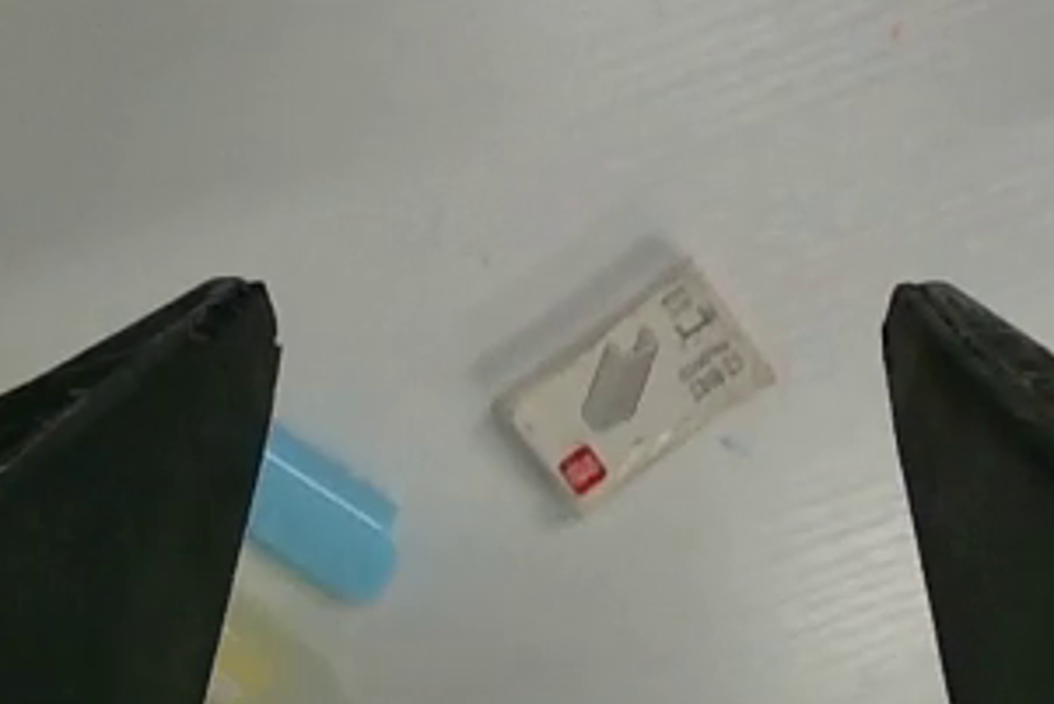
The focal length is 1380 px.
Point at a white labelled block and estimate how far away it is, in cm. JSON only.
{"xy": [635, 383], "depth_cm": 28.9}
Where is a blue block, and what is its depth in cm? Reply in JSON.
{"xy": [323, 509], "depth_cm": 28.4}
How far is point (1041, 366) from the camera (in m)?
0.113
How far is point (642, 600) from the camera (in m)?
0.306
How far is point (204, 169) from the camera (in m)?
0.295
